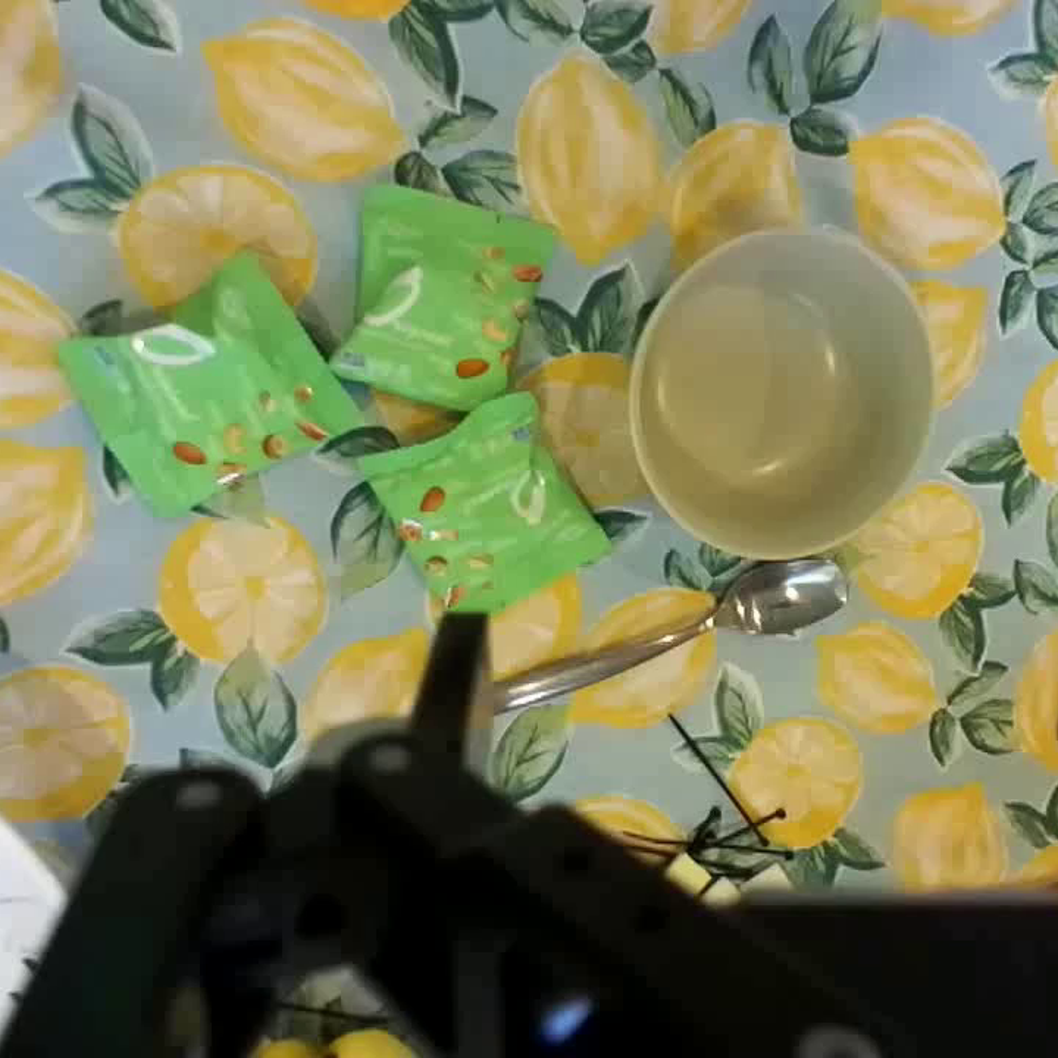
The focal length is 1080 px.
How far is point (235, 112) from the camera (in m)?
0.456
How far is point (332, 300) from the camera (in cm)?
48.2
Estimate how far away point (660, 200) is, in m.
0.503
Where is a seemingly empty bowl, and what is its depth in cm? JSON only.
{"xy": [782, 394], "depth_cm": 53.0}
